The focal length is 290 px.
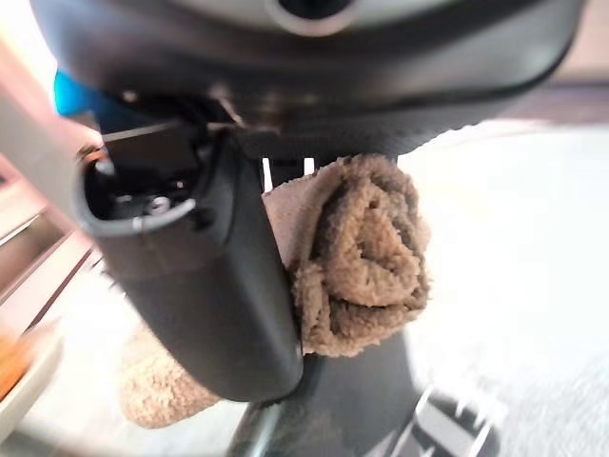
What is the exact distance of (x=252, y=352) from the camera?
8.2 cm

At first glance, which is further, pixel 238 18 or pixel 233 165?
pixel 233 165

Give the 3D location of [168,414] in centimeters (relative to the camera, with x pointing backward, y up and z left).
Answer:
(-11.4, -7.0, 5.3)

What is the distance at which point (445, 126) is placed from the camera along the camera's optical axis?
0.062 metres

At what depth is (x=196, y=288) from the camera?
6.8cm

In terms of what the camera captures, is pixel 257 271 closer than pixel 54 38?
No

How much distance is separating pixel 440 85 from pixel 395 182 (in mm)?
31

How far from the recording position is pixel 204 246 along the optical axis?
0.061m

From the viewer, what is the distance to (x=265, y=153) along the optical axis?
0.073 metres

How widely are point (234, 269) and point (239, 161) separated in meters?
0.025

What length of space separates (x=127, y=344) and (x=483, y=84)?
0.146 metres

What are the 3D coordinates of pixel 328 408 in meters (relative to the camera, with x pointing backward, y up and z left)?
(-0.156, -0.092, -0.014)

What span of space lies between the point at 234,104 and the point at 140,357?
0.110 metres

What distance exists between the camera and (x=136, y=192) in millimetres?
63

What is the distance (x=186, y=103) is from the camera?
57 millimetres

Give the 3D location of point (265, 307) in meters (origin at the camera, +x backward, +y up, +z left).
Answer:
(-0.077, -0.019, 0.010)

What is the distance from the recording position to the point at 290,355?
8.7 centimetres

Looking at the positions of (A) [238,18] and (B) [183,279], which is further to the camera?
(B) [183,279]

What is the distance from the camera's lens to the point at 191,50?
4.8 cm

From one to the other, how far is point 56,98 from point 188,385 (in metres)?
0.097

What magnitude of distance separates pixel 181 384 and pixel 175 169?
8.6 cm
